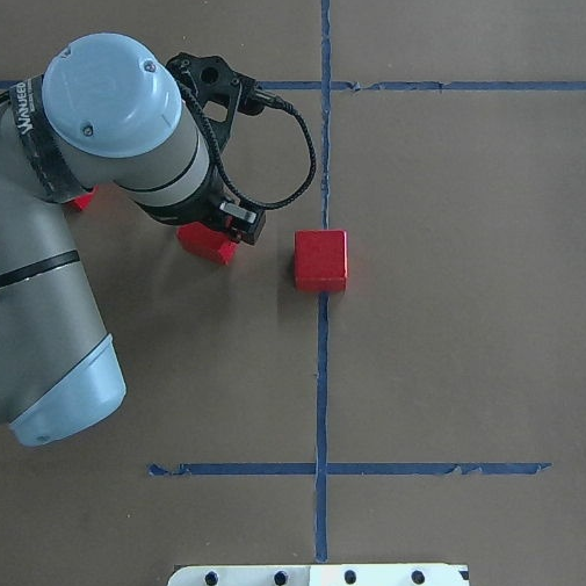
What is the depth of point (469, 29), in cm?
92.6
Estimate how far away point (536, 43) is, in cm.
92.2
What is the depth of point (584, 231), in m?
0.841
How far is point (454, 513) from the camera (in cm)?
74.1
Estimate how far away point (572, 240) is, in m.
0.837
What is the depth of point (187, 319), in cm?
80.5
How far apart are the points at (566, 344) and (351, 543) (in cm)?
27.9
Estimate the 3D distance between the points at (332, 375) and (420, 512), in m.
0.148
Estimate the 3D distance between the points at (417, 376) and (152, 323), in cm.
26.5
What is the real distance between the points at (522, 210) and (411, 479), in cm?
29.3
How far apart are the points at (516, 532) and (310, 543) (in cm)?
18.8
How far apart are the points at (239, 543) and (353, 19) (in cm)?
56.1
